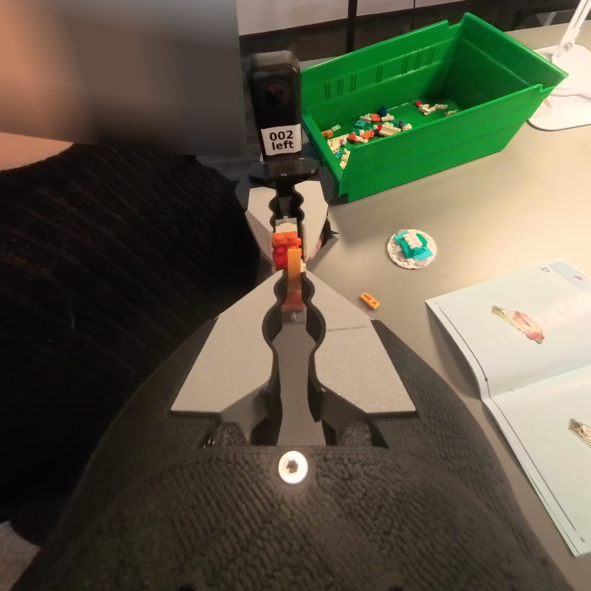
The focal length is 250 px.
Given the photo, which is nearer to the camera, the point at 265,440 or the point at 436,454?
the point at 436,454

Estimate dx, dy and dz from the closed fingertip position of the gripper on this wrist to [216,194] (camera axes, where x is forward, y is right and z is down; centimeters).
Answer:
(13.8, -9.2, -10.5)

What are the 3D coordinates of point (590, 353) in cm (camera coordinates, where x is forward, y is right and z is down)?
(25.9, 30.8, 6.1)

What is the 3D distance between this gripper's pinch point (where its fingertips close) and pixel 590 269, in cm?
39.1

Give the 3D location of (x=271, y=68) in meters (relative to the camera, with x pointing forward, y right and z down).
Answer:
(0.198, -0.019, -0.181)

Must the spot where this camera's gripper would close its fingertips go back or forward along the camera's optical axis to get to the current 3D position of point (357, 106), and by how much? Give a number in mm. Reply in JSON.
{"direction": "forward", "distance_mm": 305}

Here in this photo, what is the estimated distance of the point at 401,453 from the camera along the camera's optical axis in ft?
0.183

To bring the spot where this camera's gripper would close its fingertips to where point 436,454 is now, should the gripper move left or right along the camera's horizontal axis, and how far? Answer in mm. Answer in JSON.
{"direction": "right", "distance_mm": 32}

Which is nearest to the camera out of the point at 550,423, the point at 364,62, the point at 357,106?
the point at 550,423

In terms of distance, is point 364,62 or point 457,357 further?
point 364,62

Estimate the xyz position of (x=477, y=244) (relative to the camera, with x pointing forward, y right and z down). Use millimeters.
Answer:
(338, 249, -70)

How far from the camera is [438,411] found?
0.064m

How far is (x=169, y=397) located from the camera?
2.68 inches

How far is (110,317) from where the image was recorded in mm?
172

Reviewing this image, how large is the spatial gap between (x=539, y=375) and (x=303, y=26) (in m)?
2.930

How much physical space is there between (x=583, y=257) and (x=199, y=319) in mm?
462

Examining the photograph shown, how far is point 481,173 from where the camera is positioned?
386 millimetres

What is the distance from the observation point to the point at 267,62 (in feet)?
0.646

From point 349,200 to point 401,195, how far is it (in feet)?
0.266

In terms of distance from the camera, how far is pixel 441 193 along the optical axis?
0.382 meters

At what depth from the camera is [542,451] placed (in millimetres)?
238

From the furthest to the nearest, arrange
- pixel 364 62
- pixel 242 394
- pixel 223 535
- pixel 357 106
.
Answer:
pixel 357 106 > pixel 364 62 > pixel 242 394 > pixel 223 535

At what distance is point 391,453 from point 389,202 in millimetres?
403

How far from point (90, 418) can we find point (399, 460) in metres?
0.202

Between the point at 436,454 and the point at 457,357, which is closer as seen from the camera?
the point at 436,454

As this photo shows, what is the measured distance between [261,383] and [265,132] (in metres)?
0.254

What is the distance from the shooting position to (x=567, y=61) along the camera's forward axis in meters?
0.451
